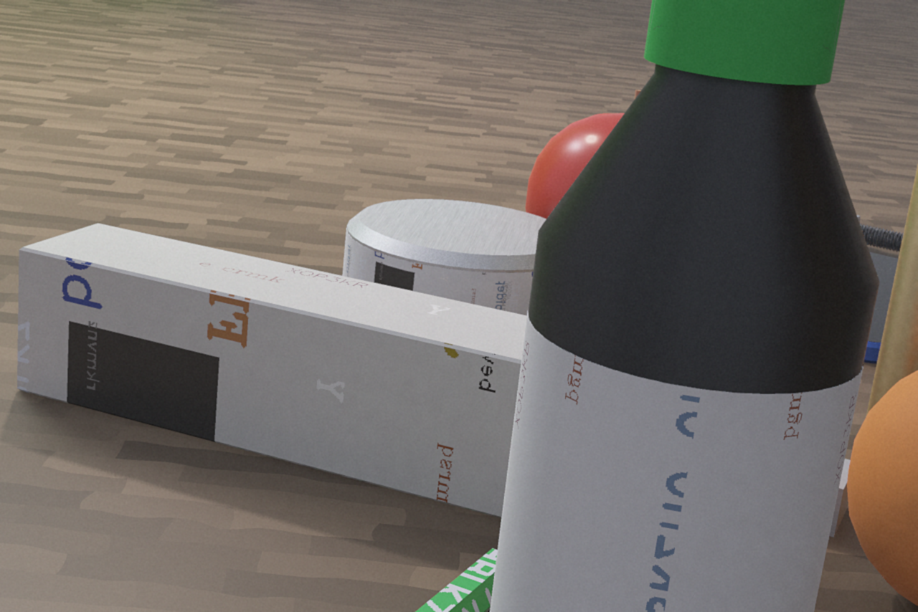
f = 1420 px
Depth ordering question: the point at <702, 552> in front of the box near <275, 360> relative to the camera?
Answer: yes
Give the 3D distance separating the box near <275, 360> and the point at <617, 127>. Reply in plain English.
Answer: Around 168mm.
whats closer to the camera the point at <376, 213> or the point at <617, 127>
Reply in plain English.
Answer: The nearer one is the point at <617, 127>.
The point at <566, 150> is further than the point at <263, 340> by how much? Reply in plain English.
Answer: Looks like 169mm.
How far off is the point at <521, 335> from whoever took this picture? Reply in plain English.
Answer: The camera is 370mm from the point at <521, 335>.
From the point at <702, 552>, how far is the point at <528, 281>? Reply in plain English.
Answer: approx 261mm
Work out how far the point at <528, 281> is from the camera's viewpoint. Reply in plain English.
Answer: It's about 480mm away.
